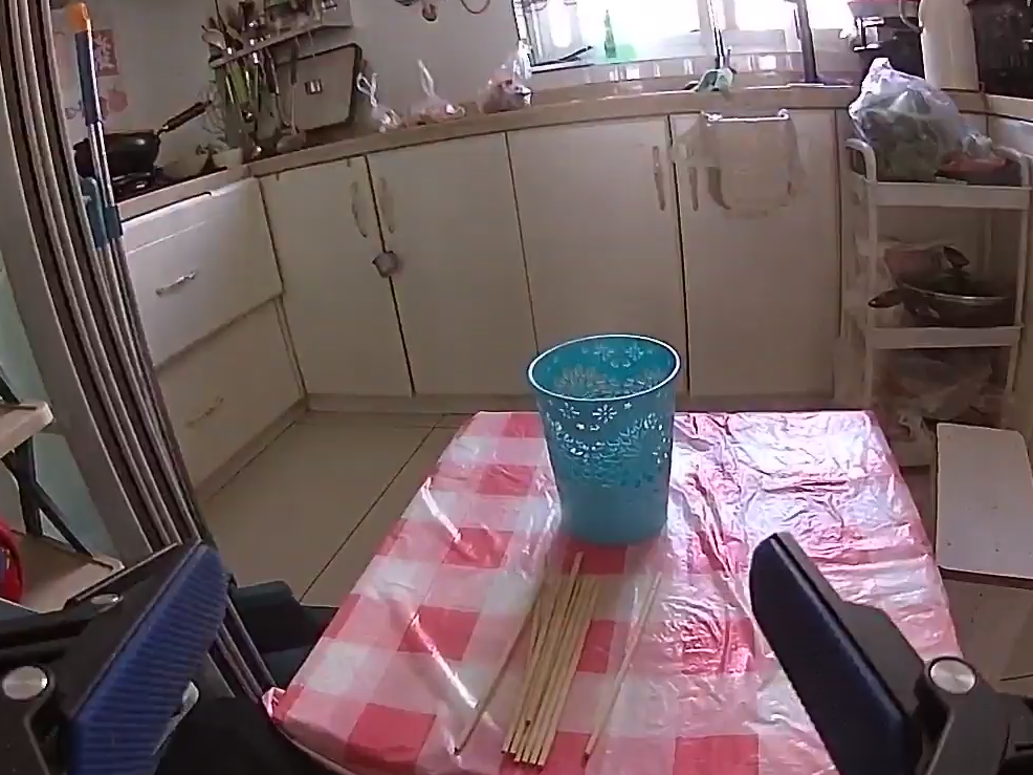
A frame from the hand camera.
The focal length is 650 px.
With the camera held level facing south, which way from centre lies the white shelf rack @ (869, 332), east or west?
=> west
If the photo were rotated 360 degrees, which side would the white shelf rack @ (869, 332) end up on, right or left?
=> right
